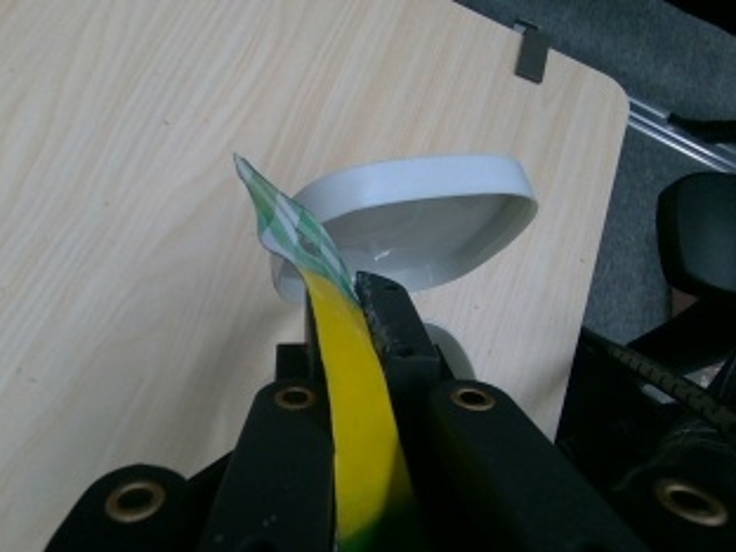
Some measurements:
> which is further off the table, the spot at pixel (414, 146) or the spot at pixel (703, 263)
The spot at pixel (703, 263)
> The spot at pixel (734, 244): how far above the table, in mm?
26 mm
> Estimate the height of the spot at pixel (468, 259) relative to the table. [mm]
127 mm
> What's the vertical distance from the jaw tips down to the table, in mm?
178 mm
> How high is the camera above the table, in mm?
286 mm
